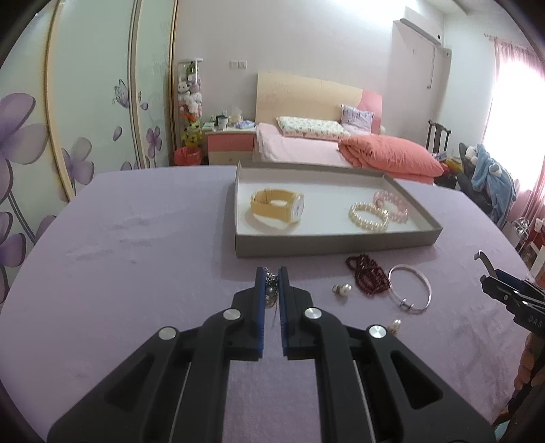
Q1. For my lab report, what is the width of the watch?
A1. Roughly 0.075 m.

